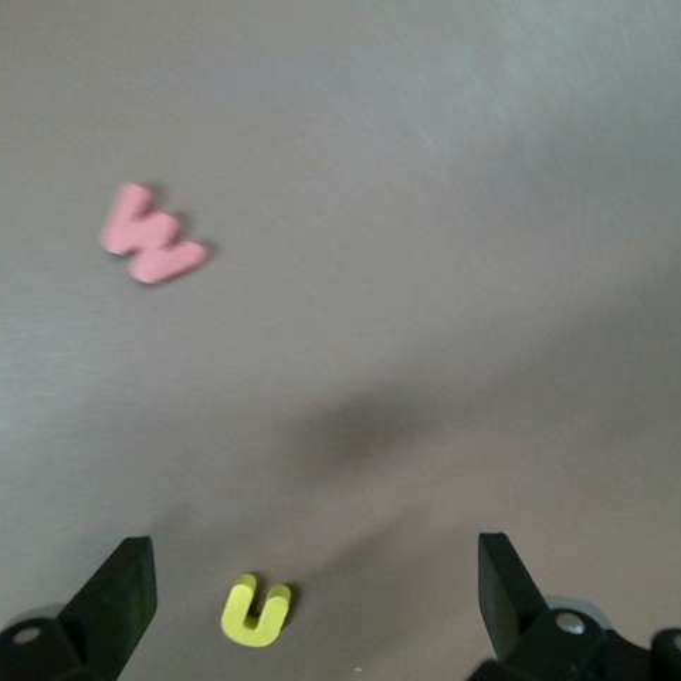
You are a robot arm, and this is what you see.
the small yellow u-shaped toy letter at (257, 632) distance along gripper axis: 4 cm
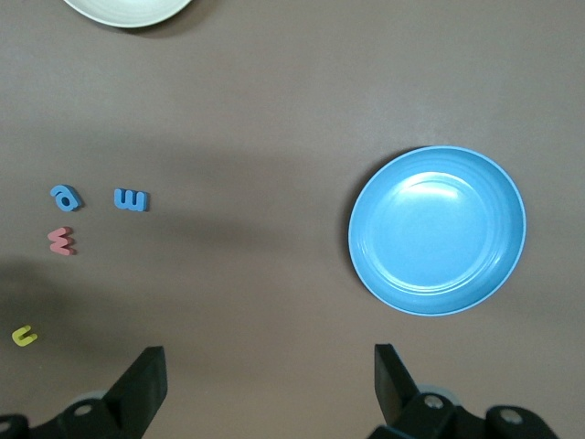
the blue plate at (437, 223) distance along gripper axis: 25 cm
